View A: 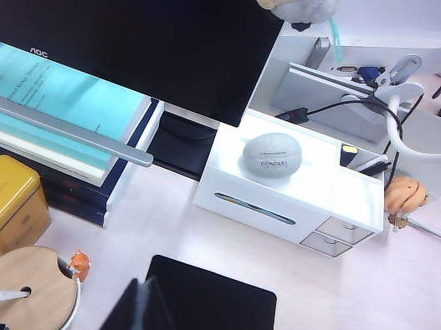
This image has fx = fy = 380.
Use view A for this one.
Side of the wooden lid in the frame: left.
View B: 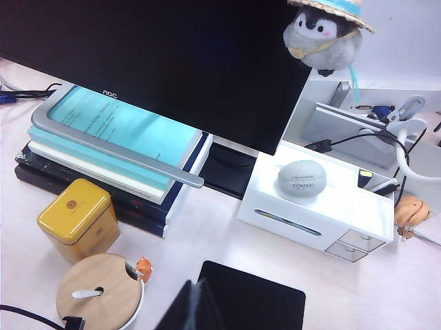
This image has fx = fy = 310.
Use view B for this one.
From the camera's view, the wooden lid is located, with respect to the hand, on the left.
